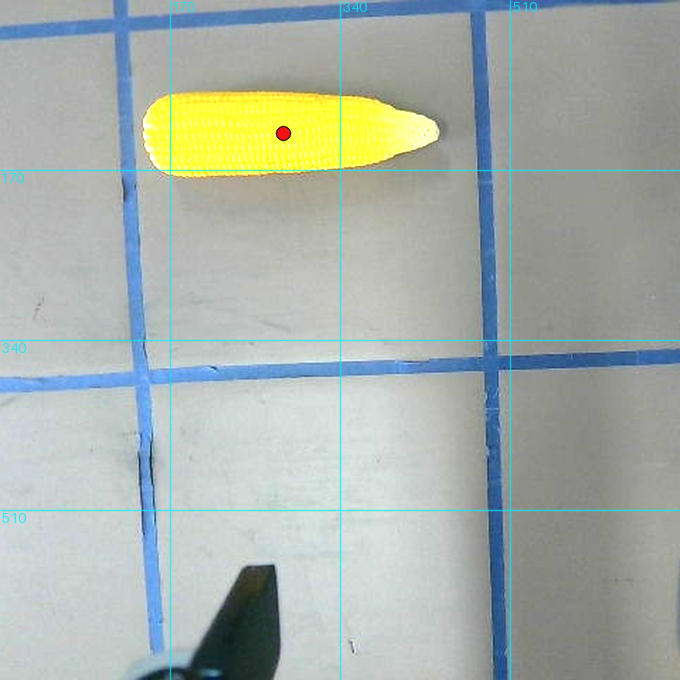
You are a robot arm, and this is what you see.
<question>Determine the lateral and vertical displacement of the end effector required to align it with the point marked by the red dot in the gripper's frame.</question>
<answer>Move the gripper 3.8 in to the left and 6.2 in up.</answer>
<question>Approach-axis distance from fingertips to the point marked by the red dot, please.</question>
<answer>Approx. 10.0 in.</answer>
